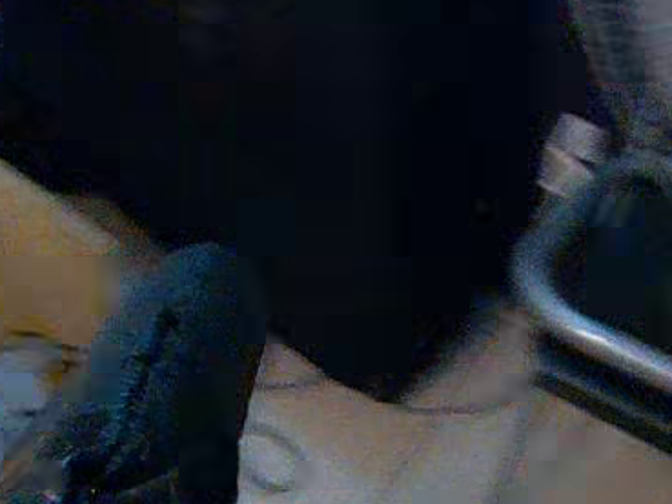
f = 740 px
Input: The surface at <523, 293> — depth, in inches?
Output: About 18.9 inches.
Input: Give the 3D distance separating the surface at <33, 379> and the surface at <523, 293>. Use inches.
Output: About 15.4 inches.
Input: At what distance from the camera does the surface at <643, 71> appear, in inches?
Output: About 16.9 inches.
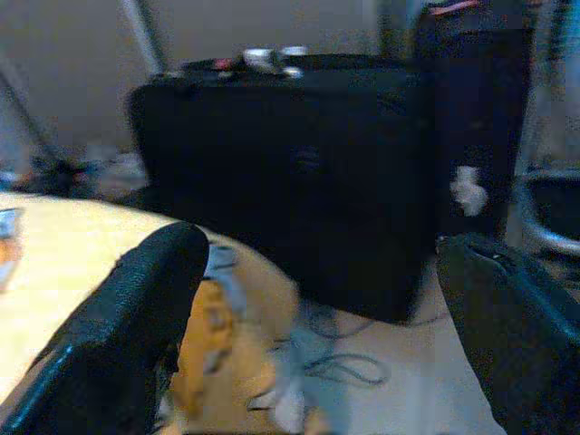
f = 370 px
Input: The surface at <224, 61> — depth, in inches?
Output: About 35.5 inches.
Input: Give the 3D distance separating the surface at <224, 61> and the surface at <500, 323>. Use inches.
Output: About 37.2 inches.
Input: At what distance from the camera does the surface at <313, 365> appear, in inches?
Output: About 35.1 inches.
